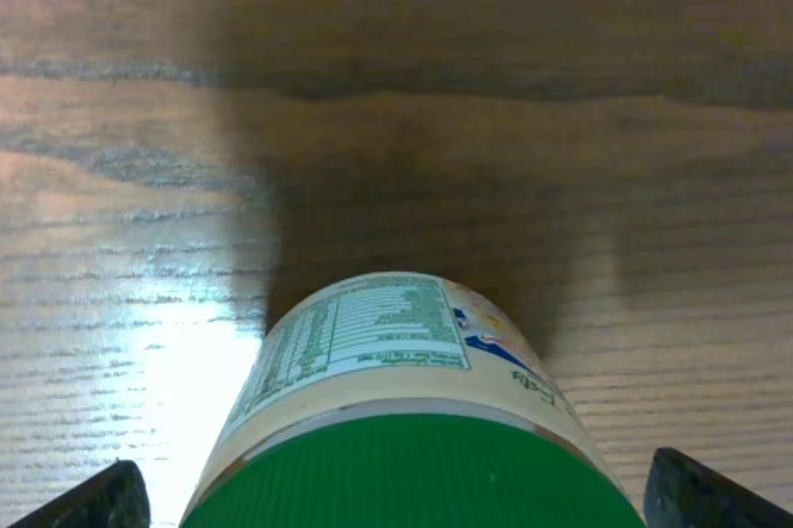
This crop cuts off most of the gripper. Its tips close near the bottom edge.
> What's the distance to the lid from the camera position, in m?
about 0.06 m
